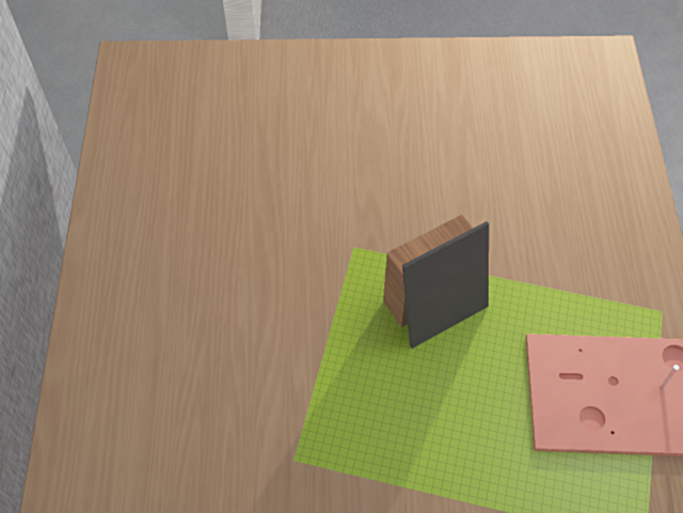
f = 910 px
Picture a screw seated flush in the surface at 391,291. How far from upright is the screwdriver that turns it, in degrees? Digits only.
90
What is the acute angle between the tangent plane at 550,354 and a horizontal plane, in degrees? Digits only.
0
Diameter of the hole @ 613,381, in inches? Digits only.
0.4
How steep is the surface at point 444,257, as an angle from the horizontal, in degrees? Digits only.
77
